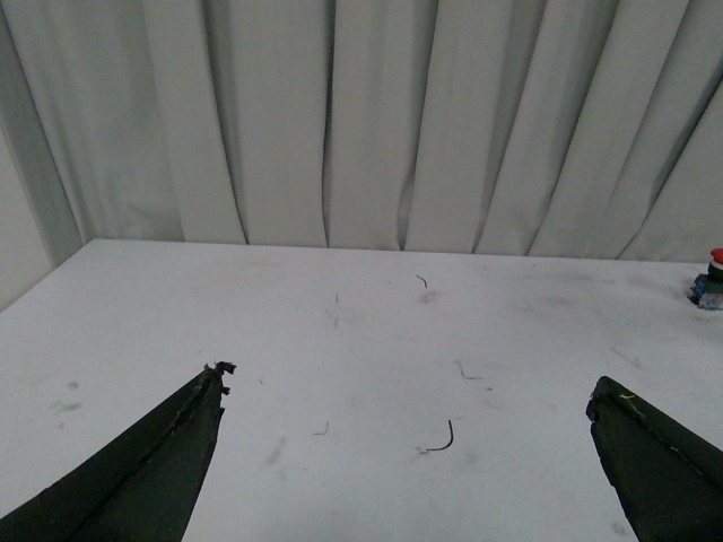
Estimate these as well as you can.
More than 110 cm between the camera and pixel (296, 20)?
No
